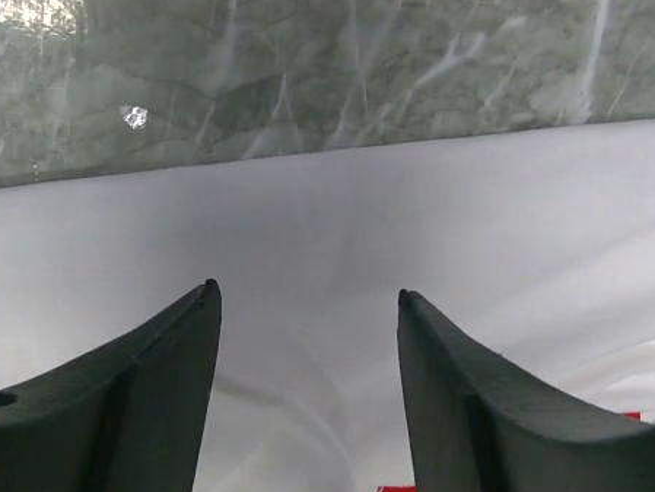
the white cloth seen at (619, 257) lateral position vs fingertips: Right 12 cm.
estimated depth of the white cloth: 22 cm.
